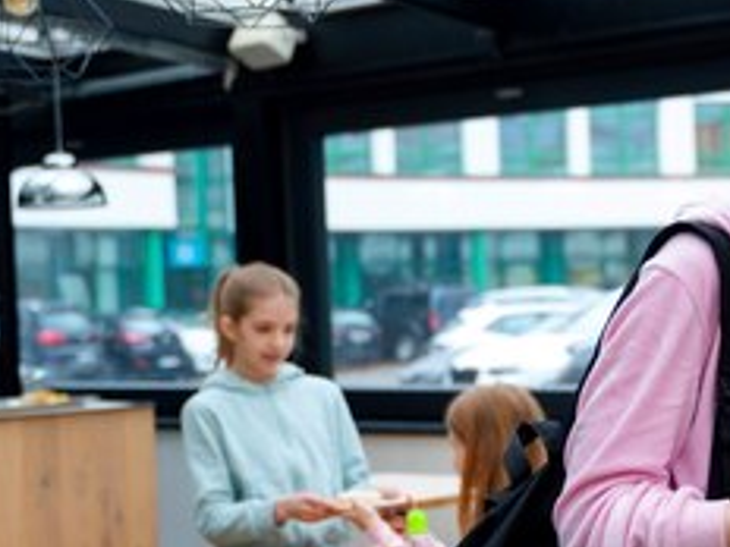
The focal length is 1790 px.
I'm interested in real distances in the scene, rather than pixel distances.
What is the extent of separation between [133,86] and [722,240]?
6.61 meters

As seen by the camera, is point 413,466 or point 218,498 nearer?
point 218,498

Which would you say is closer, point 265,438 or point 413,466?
point 265,438

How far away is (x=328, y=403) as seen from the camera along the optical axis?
422 cm

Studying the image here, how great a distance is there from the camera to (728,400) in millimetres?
1588

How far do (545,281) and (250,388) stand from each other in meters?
2.56

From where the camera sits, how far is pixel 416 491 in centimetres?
483

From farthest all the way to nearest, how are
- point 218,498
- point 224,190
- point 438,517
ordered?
point 224,190, point 438,517, point 218,498

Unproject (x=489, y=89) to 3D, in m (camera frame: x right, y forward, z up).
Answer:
(0.45, 6.51, 0.66)

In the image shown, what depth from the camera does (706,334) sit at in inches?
62.2

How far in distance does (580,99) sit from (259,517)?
2.84m

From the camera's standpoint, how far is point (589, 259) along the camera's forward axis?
20.6 ft

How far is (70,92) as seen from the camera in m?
8.28

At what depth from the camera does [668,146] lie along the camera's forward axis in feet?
19.7

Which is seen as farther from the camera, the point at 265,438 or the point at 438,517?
the point at 438,517

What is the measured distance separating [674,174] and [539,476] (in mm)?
4537

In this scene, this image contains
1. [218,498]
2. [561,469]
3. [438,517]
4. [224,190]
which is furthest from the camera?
[224,190]

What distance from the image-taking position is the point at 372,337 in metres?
7.03

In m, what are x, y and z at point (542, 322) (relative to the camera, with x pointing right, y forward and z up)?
(0.64, 6.43, -0.17)

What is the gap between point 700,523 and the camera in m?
1.49

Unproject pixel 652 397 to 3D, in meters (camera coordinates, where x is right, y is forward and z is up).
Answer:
(0.25, 1.57, -0.11)

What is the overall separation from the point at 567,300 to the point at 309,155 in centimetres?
140

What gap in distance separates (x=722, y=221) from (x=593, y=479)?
28 centimetres
